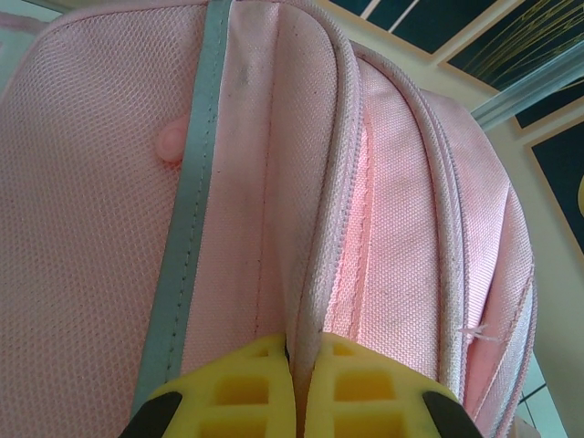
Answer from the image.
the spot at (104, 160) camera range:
116 millimeters
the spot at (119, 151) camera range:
117 millimeters
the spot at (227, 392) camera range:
69 millimeters
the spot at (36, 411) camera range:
99 millimeters
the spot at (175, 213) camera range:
111 millimeters
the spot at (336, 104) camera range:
99 millimeters
